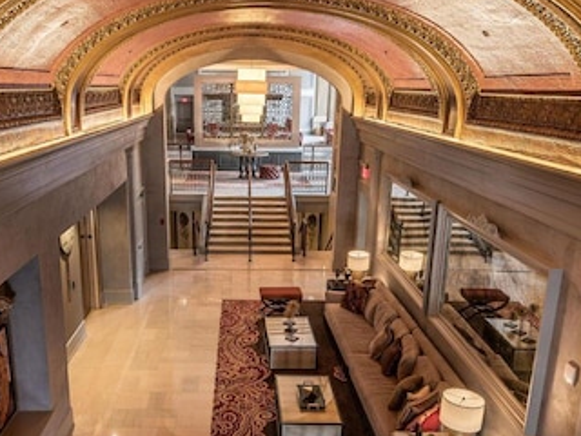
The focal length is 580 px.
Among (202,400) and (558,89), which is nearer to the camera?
(558,89)

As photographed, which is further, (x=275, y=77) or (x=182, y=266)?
(x=275, y=77)

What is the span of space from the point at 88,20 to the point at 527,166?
4.63 meters

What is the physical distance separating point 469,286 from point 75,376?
6.05 m

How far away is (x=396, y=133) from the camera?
9.42m

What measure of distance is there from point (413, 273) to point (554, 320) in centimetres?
435

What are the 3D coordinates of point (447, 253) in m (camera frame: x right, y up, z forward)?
(2.18, -0.49, 8.08)

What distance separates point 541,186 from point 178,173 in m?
16.2

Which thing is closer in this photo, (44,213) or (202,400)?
(44,213)

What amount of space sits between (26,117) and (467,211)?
5.09 meters

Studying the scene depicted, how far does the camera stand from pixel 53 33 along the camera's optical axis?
5.87m

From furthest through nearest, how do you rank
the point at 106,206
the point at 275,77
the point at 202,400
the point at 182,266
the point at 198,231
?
the point at 275,77, the point at 198,231, the point at 182,266, the point at 106,206, the point at 202,400

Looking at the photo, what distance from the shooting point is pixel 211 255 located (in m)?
15.6

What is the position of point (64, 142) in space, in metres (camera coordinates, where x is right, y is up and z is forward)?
(-2.53, 0.84, 6.56)

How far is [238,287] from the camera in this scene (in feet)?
43.2

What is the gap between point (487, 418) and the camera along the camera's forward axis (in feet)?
21.4

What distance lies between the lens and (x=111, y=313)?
11.6m

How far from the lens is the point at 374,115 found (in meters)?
11.7

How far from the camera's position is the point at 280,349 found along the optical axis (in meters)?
9.12

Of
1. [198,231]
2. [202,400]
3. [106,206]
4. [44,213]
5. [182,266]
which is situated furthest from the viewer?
[198,231]

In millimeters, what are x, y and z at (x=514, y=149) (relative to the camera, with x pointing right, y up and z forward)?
(2349, 712, 6118)

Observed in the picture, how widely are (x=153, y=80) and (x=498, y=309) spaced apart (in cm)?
835

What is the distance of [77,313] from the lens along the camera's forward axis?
1015 centimetres
